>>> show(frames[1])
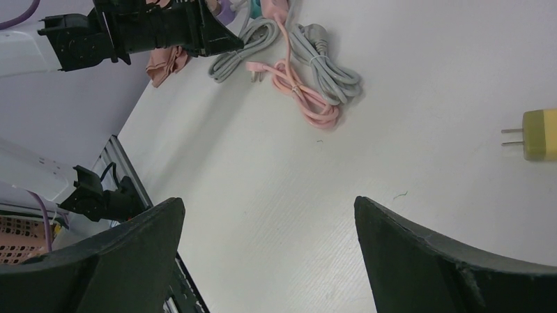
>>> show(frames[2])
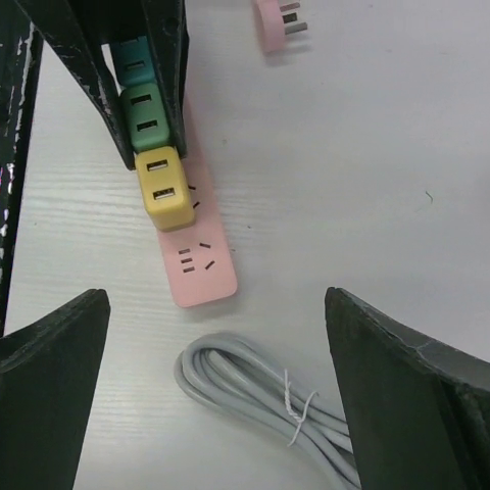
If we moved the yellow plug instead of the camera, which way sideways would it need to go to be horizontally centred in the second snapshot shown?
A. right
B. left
A. right

